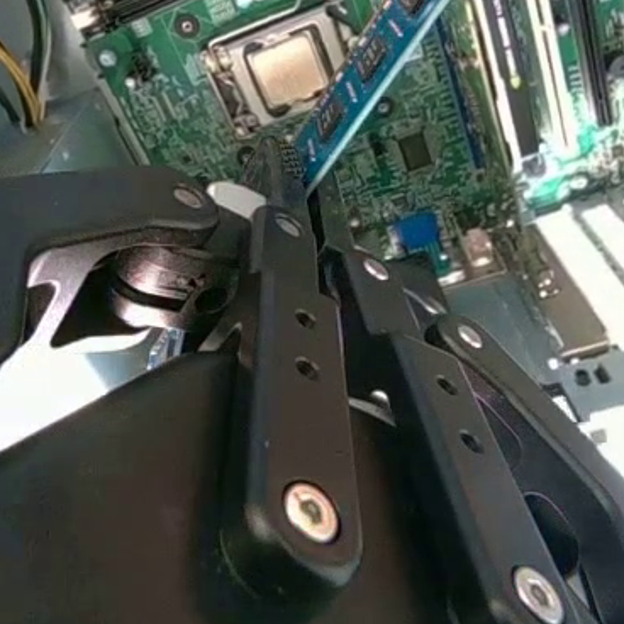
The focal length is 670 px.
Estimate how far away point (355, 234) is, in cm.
38.0
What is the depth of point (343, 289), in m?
0.121
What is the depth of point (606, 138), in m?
0.346
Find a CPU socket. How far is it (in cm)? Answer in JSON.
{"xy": [272, 66], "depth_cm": 32.9}
